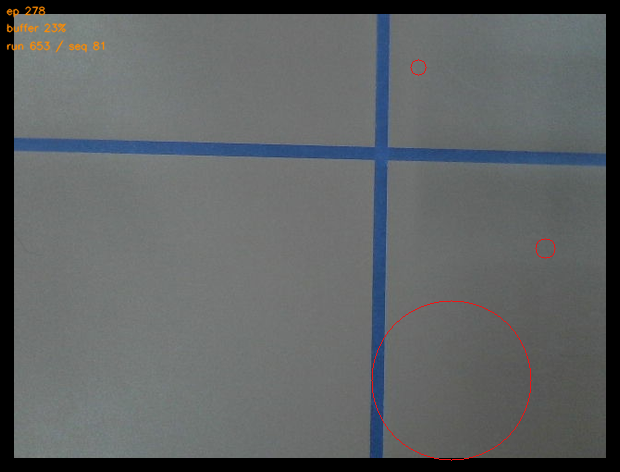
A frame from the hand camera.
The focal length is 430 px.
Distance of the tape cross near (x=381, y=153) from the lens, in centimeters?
33.1 centimetres
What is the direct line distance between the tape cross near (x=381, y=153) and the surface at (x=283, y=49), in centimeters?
10.9 centimetres
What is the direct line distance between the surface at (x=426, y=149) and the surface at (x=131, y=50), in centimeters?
23.7 centimetres
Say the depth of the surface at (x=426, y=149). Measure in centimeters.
33.2 centimetres
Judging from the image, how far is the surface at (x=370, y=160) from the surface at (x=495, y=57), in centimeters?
12.7 centimetres
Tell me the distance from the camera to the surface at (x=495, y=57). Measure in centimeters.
33.4 centimetres
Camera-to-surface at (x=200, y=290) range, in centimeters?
32.7 centimetres
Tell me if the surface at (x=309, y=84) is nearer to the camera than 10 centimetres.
No
